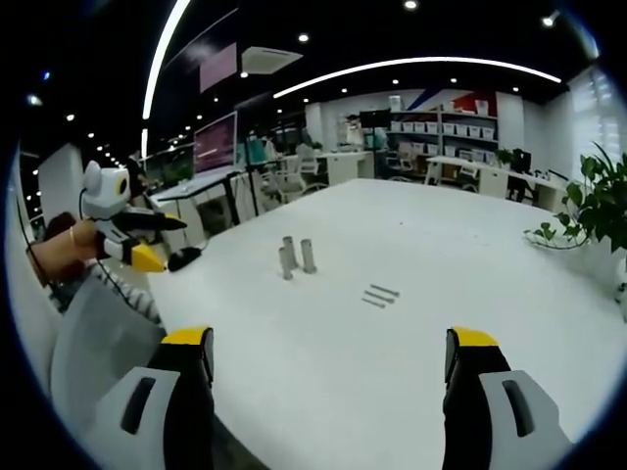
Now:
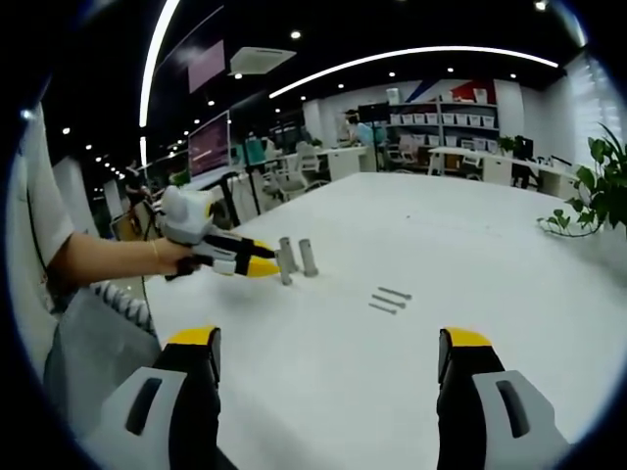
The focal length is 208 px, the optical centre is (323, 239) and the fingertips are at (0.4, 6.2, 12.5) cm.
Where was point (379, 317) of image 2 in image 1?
[370, 312]
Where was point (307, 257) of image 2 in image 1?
[307, 255]
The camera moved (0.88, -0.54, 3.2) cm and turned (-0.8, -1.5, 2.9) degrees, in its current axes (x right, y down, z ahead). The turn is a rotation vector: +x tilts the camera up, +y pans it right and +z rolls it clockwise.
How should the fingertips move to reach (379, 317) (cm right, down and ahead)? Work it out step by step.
Match in image 1: (370, 312)
Lens distortion: too large to triangulate
Depth by eye ≈ 25.2 cm
Right of the camera ≈ 7.4 cm
Down from the camera ≈ 10.3 cm
Offset = (right, down, depth) − fingertips = (7.4, 10.3, 25.2) − (0.4, 6.2, 12.5) = (7.0, 4.1, 12.7) cm
Is that point where the fingertips would close? no
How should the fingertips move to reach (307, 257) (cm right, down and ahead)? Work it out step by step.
Match in image 1: (307, 255)
Lens distortion: small
Without the rotation = (307, 255) rotated by (0.8, 1.5, -2.9) degrees = (313, 253)
Disparity in x = 313 − 307 = 6 px, too small to triangulate
Depth by eye ≈ 34.5 cm
Right of the camera = (x − centre x) × depth ÷ focal length = (307 − 323) × 34.5 ÷ 208 = -2.7 cm
Down from the camera = (y − centre y) × depth ÷ focal length = (257 − 239) × 34.5 ÷ 208 = 3.0 cm
Offset = (right, down, depth) − fingertips = (-2.7, 3.0, 34.5) − (0.4, 6.2, 12.5) = (-3.1, -3.2, 22.0) cm
Is that point where the fingertips would close? no
